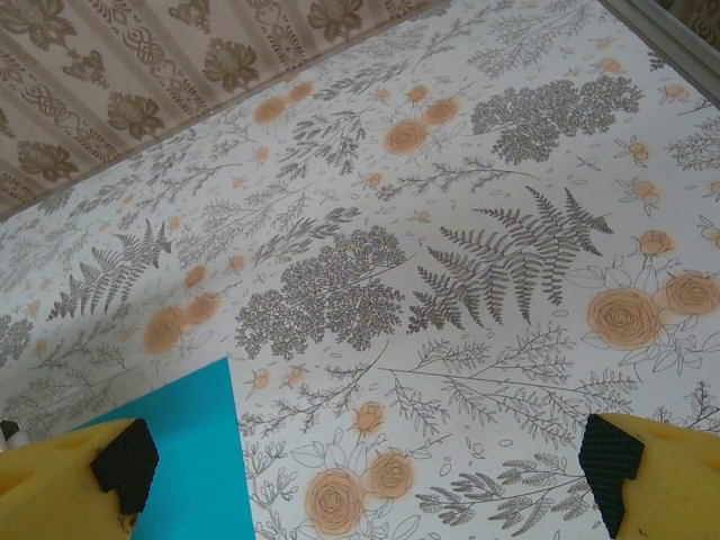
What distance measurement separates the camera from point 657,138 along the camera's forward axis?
12.66 inches

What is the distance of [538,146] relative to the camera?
0.354 metres

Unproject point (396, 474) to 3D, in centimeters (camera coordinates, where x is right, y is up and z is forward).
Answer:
(2.1, -12.8, 27.4)

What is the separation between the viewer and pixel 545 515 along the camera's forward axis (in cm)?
23.9

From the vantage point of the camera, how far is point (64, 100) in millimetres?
513

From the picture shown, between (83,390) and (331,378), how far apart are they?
244 mm

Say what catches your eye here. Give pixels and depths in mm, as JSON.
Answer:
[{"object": "sheet", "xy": [186, 450], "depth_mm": 332}]

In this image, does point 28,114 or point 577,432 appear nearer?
point 577,432

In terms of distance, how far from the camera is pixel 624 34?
14.90 inches

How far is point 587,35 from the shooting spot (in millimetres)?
392

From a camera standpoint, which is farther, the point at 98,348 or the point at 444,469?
the point at 98,348

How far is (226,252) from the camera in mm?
416

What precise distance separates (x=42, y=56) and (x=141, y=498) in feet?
1.842

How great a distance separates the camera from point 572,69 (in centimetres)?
38.0

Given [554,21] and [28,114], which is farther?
[28,114]

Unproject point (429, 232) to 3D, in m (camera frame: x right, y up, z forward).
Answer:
(0.052, 0.030, 0.350)

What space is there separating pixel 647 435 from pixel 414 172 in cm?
32.7

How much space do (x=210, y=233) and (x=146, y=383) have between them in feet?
0.493
